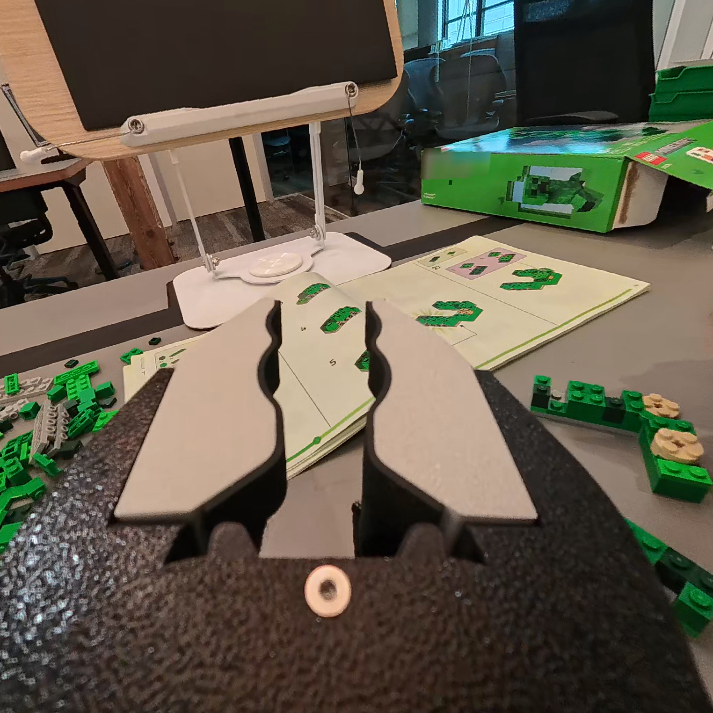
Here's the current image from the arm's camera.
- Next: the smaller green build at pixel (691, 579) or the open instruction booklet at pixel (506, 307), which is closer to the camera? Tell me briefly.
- Going with the smaller green build.
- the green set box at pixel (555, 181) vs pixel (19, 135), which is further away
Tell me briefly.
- Pixel (19, 135).
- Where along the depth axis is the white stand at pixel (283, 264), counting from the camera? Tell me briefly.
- Looks like 16.3 inches.
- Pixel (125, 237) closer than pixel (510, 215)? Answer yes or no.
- No.
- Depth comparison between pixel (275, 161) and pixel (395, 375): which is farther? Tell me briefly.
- Pixel (275, 161) sits farther back.
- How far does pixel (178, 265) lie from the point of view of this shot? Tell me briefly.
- I'd say 18.9 inches.
